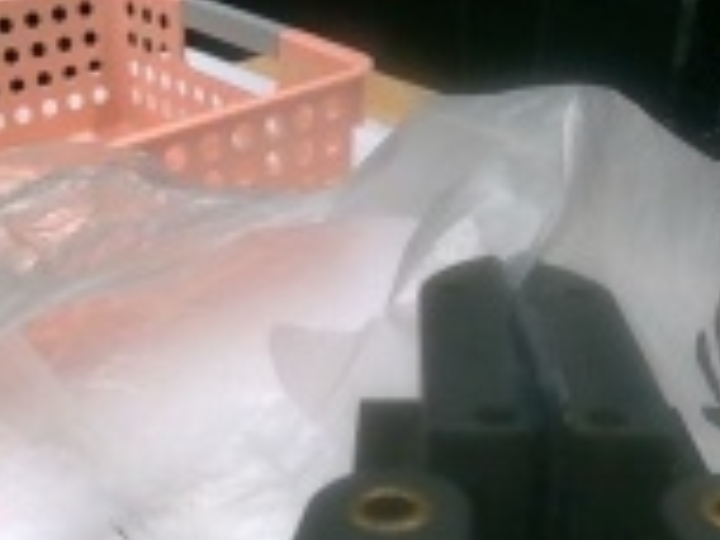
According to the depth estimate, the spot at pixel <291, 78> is 464 mm from the camera.
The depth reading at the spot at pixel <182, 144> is 378 mm.
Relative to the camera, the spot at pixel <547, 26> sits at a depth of 1485 mm.
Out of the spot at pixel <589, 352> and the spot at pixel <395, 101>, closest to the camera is the spot at pixel <589, 352>.
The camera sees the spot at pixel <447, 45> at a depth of 1574 mm.
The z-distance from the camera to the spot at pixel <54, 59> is 548 mm.
